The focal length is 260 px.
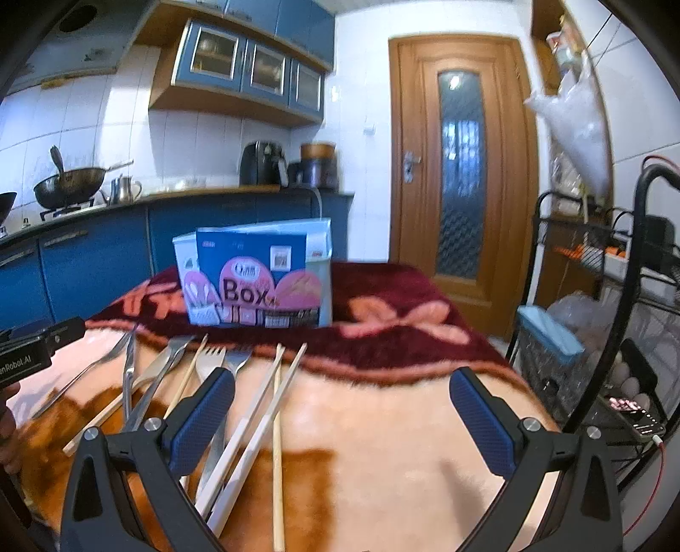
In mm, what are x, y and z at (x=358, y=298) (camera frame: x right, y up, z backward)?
(24, -5, -367)

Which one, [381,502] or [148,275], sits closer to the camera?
[381,502]

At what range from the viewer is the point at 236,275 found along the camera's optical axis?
250mm

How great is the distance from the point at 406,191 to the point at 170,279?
4.343 ft

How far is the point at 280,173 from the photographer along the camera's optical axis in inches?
47.09

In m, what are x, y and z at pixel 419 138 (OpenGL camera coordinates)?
(0.450, 0.899, -1.253)

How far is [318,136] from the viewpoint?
1.552 meters

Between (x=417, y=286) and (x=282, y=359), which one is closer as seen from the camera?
(x=282, y=359)

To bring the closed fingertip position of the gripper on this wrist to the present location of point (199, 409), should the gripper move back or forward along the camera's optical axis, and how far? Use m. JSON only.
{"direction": "back", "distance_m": 0.057}

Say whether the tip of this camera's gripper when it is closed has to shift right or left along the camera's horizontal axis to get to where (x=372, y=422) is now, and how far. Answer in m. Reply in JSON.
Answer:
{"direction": "right", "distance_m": 0.020}

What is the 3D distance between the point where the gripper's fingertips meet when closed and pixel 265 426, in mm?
69

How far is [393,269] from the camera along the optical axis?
20.41 inches

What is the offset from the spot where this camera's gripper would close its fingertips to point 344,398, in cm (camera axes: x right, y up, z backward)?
(0.2, -3.9, -5.1)

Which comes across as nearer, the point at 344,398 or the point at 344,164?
the point at 344,398

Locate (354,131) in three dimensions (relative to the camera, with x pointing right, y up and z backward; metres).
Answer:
(0.086, 1.043, -1.428)

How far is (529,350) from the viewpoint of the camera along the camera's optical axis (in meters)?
0.359

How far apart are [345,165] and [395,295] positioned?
143.0cm

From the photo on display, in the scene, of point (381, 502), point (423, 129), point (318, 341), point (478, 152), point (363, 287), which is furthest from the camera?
point (423, 129)

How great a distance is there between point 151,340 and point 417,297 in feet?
1.168

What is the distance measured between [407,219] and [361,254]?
390 mm

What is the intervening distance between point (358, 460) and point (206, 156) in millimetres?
1538

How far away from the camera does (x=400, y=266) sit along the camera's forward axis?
544 mm

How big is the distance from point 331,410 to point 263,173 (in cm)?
129.0

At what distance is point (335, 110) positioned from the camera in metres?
1.433

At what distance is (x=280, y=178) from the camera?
120.3 centimetres

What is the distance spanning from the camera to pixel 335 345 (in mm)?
250

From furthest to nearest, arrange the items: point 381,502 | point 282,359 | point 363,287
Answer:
point 363,287 → point 282,359 → point 381,502
